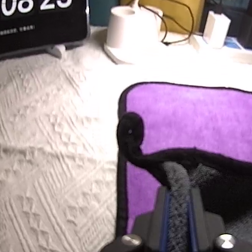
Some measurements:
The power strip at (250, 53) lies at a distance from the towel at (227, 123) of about 222 millimeters.
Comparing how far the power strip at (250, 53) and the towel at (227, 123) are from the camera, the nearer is the towel.
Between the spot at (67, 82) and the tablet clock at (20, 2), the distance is 184 millimeters.
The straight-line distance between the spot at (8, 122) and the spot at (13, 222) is 127 millimeters.
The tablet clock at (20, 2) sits 337 millimeters from the camera.
